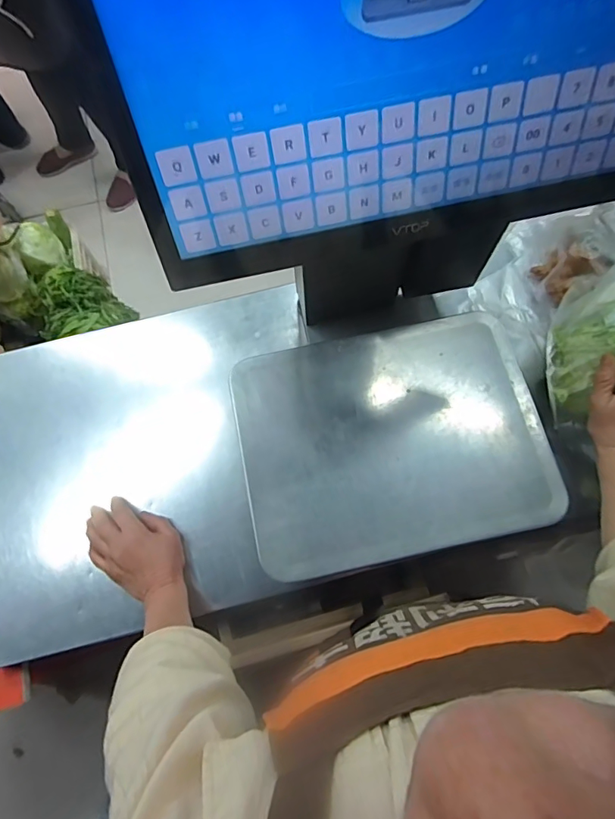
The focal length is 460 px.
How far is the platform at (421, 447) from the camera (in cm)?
59.0
